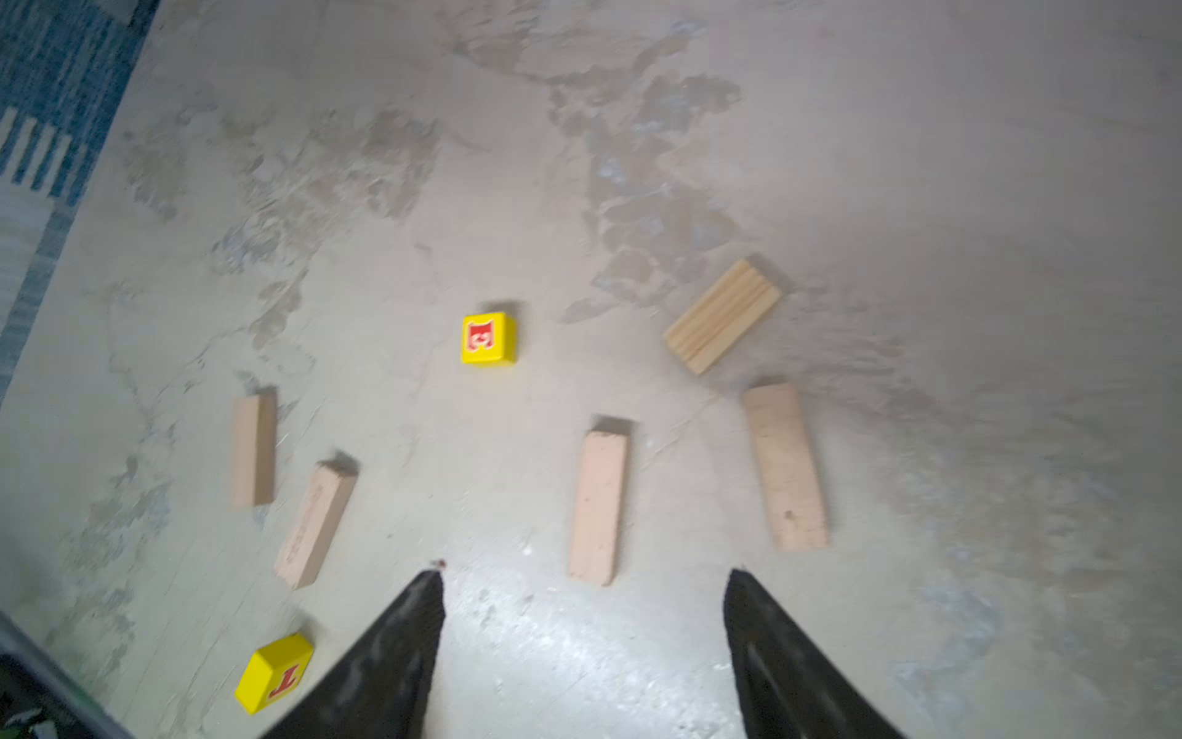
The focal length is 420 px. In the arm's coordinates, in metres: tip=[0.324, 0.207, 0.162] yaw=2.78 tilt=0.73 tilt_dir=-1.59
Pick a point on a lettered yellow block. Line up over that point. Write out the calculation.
Lettered yellow block: pixel (277, 666)
Spot straight below the gripper: (656, 516)
Gap right in the image ≈ -0.232 m
Gap up in the image ≈ -0.087 m
Image right, in the arm's axes = (cos(yaw), sin(yaw)) = (cos(2.78), sin(2.78)) = (-0.935, 0.354)
Image up, in the arm's axes = (-sin(yaw), cos(yaw)) = (-0.354, -0.935)
Move = gap right × image right + gap up × image up = -0.232 × (-0.935, 0.354) + (-0.087) × (-0.354, -0.935) = (0.248, -0.001) m
Target = tip + move = (0.324, 0.207) + (0.248, -0.001) = (0.572, 0.206) m
Distance to move = √(0.248² + (-0.001)²) = 0.248 m
Lined up to begin with (within 0.02 m)? 0.248 ≥ 0.02, so no
